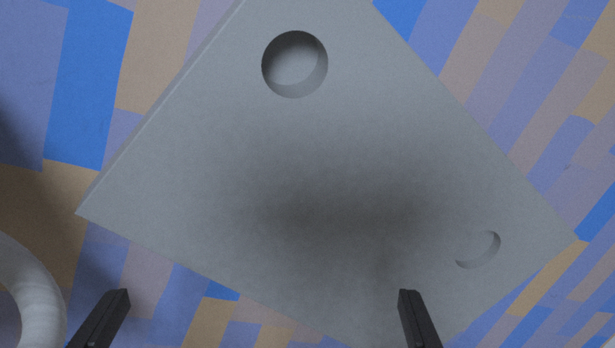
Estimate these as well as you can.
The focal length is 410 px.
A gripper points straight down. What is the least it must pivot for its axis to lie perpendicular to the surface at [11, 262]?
47°

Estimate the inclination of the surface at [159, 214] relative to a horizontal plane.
0°

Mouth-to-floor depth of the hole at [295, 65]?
0.012 m

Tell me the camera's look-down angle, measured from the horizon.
58°

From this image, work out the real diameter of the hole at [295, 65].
0.018 m

